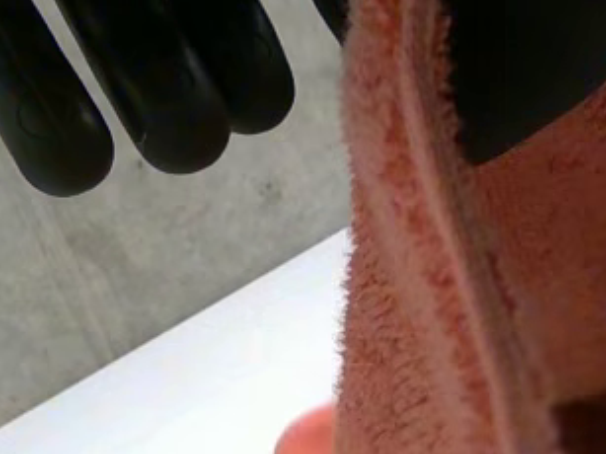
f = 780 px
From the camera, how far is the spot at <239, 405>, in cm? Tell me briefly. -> The spot at <239, 405> lies at roughly 52 cm from the camera.
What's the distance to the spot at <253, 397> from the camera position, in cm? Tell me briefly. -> The spot at <253, 397> has a depth from the camera of 53 cm.
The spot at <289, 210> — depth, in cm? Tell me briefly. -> The spot at <289, 210> is at a depth of 79 cm.
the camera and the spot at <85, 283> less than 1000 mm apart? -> yes
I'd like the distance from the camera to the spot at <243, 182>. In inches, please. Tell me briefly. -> In this image, the depth of the spot at <243, 182> is roughly 30 in.
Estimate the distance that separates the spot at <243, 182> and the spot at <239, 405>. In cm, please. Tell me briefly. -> Taking depth into account, the spot at <243, 182> and the spot at <239, 405> are 29 cm apart.
